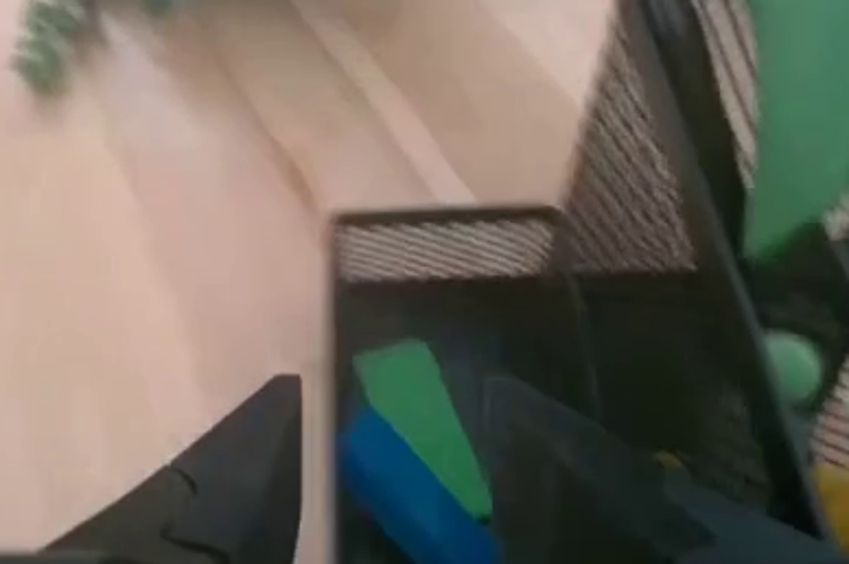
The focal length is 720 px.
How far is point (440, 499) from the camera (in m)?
0.15
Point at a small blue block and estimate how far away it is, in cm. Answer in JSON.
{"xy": [425, 521], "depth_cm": 14.4}
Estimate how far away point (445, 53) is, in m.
0.24
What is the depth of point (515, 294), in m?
0.19
